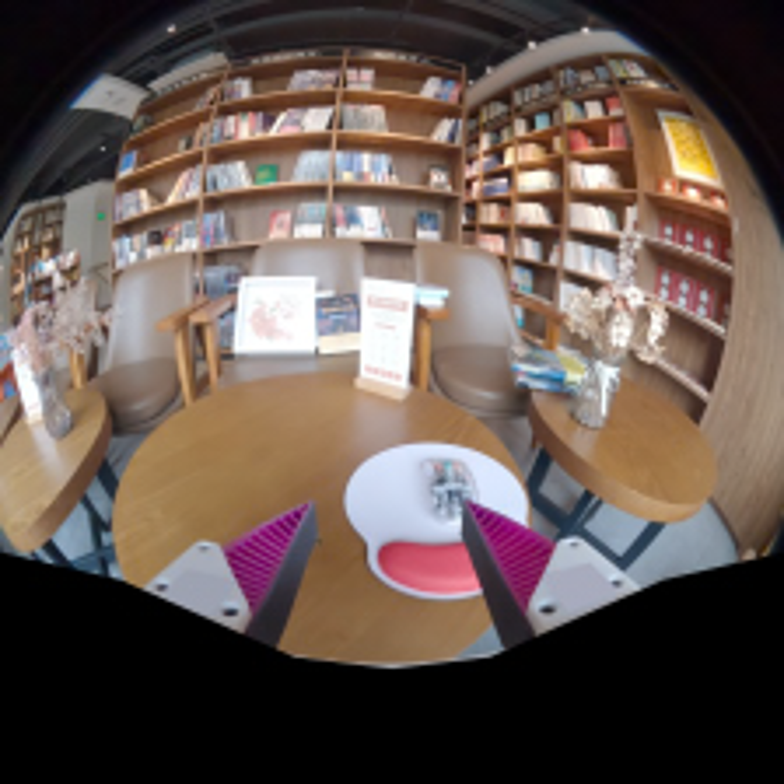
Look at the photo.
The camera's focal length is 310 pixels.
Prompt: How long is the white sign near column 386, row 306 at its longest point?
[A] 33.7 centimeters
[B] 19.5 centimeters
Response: [B]

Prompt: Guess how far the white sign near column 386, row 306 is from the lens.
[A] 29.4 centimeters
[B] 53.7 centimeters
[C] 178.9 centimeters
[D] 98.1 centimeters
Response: [B]

